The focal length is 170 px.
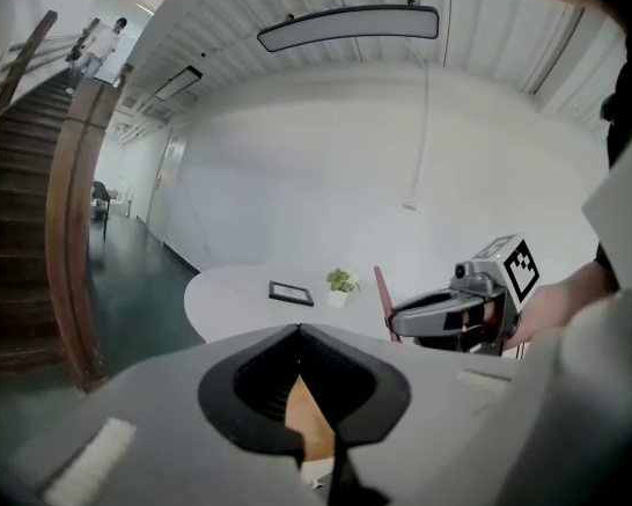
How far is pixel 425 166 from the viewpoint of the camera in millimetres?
965

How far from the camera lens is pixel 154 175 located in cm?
226.6

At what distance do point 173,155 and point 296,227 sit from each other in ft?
8.626

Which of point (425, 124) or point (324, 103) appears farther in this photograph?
point (324, 103)

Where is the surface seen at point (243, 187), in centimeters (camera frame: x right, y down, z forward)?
(-66.9, -61.5, 147.2)

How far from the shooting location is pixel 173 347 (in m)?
0.878

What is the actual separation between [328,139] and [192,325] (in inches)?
54.72

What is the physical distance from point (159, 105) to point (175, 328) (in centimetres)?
354.5

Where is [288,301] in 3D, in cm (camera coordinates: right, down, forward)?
(-8.6, 15.8, 54.9)

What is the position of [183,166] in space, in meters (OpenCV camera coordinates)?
(-1.850, -1.214, 1.882)

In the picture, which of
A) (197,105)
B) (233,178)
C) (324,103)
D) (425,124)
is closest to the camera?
(425,124)

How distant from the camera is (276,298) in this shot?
1.757ft

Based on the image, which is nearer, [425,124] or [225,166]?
[425,124]

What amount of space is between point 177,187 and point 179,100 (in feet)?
4.990

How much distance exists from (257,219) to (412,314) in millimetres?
1437

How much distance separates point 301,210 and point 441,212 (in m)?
0.949

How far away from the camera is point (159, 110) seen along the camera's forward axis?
183.6cm

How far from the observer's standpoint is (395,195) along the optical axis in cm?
104.9

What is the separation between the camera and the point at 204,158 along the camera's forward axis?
1.696 meters

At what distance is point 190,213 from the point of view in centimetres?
179.9

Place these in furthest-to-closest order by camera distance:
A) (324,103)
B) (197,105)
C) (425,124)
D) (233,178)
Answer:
(197,105) > (233,178) > (324,103) > (425,124)

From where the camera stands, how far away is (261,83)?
4.548 ft

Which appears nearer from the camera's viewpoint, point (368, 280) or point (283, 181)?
point (368, 280)
